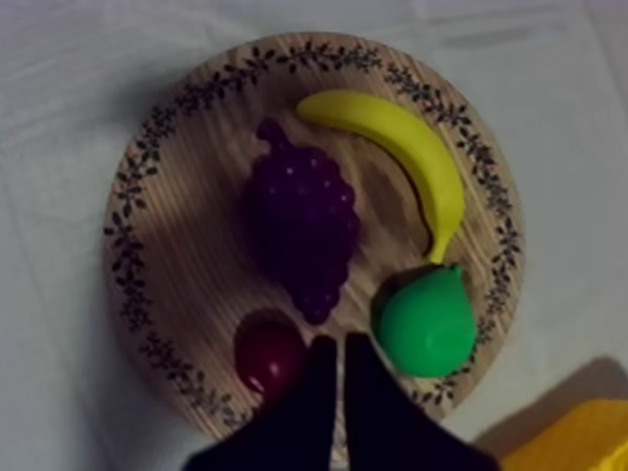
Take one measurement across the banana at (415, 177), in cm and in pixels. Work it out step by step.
Real size: about 12.8 cm
Endpoints: (337, 90), (458, 225)
Size in pixels = sqrt((458 - 337)^2 + (225 - 90)^2) = 181 px
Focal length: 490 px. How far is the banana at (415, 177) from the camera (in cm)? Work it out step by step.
Distance from the camera = focal length * real size / size in pixels = 490 * 12.8 / 181 = 34.7 cm
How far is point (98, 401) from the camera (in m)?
0.286
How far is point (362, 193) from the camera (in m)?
0.347
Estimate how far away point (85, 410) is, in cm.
28.3
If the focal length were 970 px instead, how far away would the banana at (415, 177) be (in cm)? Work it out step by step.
Distance from the camera = focal length * real size / size in pixels = 970 * 12.8 / 181 = 68.6 cm
